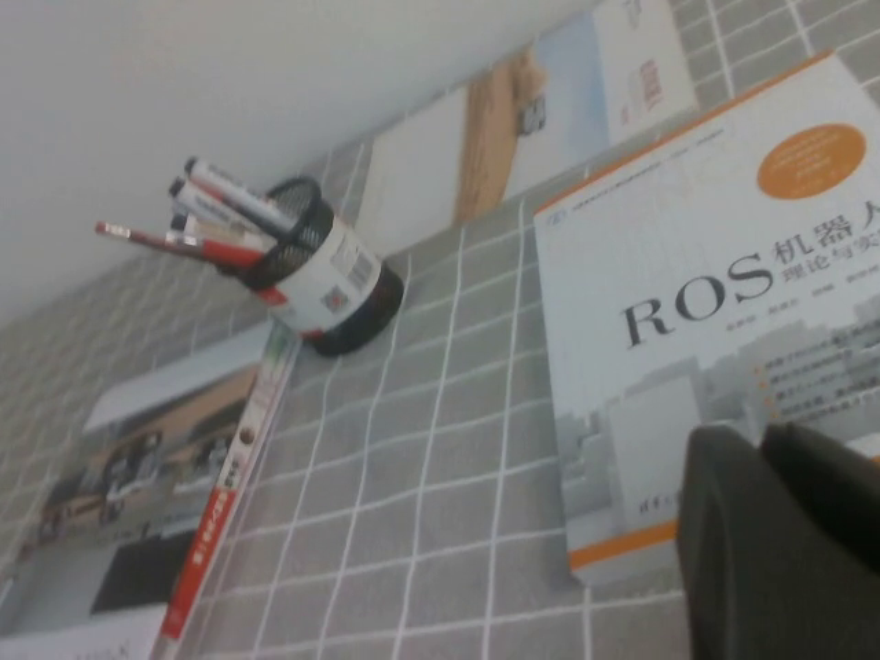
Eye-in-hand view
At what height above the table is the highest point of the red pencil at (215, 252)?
16.2 cm.
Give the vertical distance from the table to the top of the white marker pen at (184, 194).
14.2 cm.
